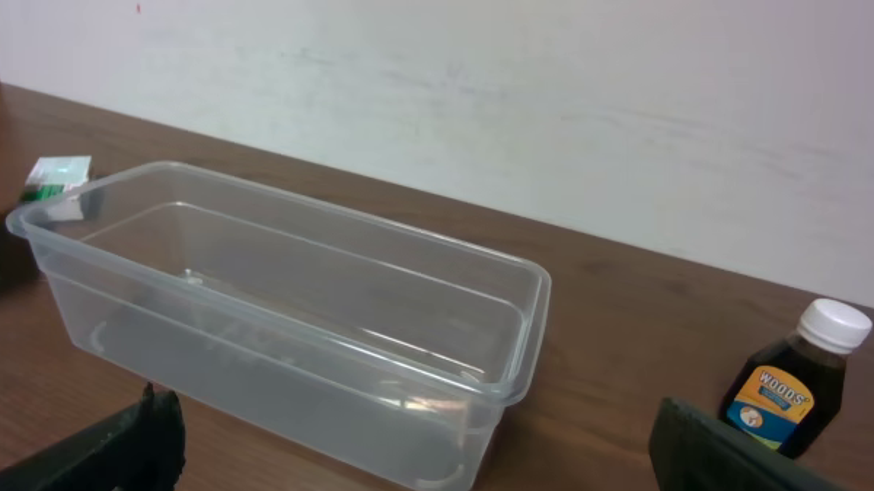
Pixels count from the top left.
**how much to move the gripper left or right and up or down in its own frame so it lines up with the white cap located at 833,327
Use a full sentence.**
In the tool frame, pointing the fingers straight at the white cap located at 833,327 calls for a shift of 237 mm right and 75 mm down.

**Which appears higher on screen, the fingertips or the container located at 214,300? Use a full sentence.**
In the camera image, the container located at 214,300 appears higher than the fingertips.

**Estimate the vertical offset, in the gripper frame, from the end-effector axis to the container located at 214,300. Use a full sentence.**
The TCP, moving up or down in the tool frame to center on the container located at 214,300, needs to go 50 mm down.

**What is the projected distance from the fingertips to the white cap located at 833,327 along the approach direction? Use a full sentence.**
Along the tool axis, the white cap located at 833,327 sits beyond the tool tip by 157 mm.

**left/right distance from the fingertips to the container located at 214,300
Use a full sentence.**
Taken left-right from the claw, the container located at 214,300 is located 106 mm left.

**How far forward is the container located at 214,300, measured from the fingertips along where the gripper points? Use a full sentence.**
In the pointing direction, the distance still to close between the jaws and the container located at 214,300 is 142 mm.

